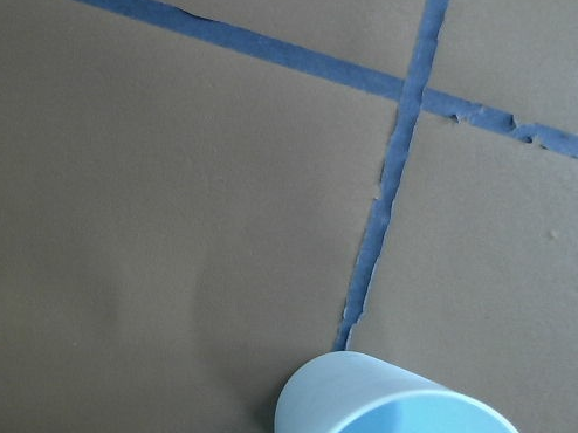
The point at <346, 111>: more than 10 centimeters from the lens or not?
yep
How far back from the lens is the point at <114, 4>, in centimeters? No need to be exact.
22 centimeters
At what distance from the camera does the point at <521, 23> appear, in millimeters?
246 millimeters
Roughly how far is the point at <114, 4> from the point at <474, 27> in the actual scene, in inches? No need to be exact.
6 inches
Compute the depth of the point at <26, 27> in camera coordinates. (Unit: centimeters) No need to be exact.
21 centimeters
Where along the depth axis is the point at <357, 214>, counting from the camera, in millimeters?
236 millimeters
